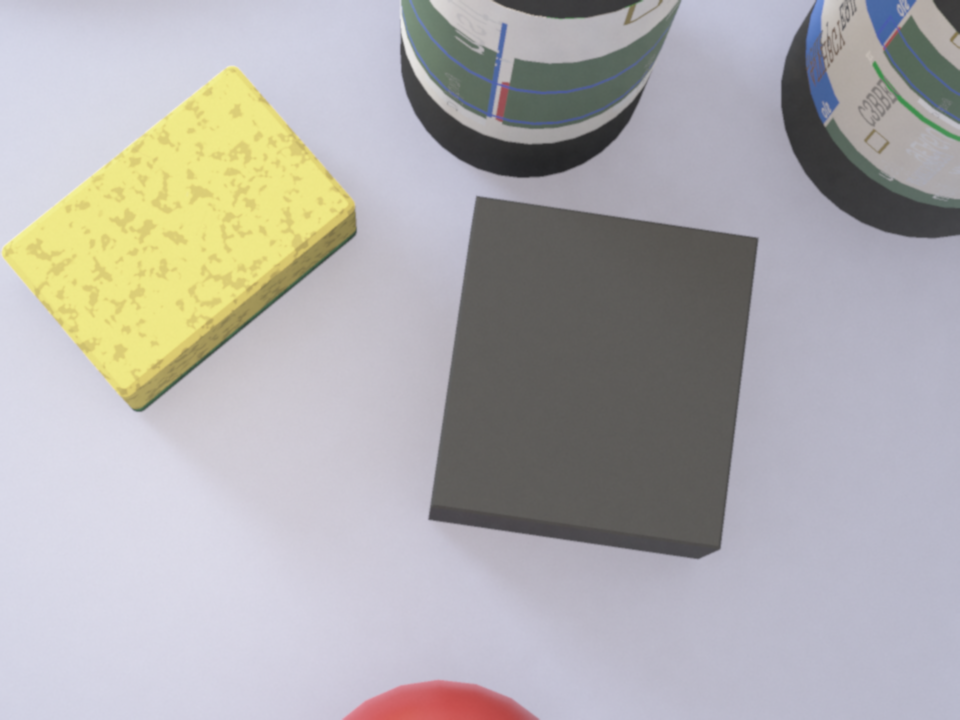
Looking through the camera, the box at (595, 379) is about 57.5 centimetres away.
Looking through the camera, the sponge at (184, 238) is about 58.5 centimetres away.
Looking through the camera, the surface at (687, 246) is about 58.2 centimetres away.
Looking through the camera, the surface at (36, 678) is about 59.8 centimetres away.
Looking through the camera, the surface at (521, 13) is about 48.1 centimetres away.
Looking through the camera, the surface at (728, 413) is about 57.5 centimetres away.
